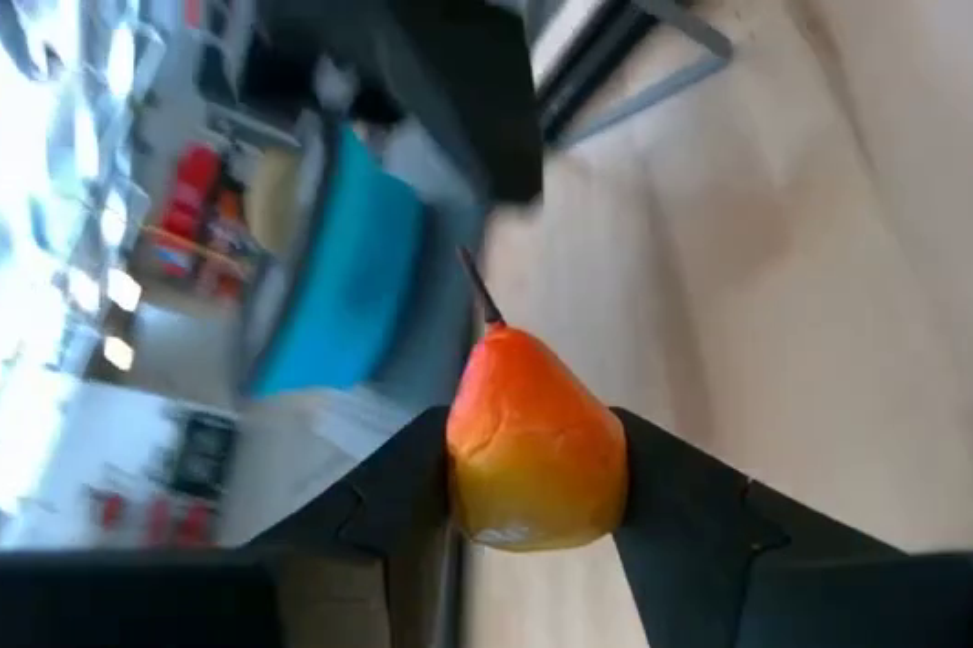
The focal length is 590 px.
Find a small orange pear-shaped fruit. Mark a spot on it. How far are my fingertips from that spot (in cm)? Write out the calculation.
Where the fingertips would meet: at (529, 439), depth ≈ 11.0 cm
Small orange pear-shaped fruit: at (534, 449), depth ≈ 8.0 cm
Ahead = object depth - fingertip depth = 8.0 - 11.0 = -3.0 cm
Right of the fingertips ≈ -0.2 cm
Down from the fingertips ≈ -0.4 cm
Distance = √(ahead² + right² + down²) = √((-3.0)² + (-0.2)² + (-0.4)²) = 3.0 cm
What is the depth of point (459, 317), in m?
0.300
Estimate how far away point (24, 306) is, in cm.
442.5
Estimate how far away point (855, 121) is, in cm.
29.7
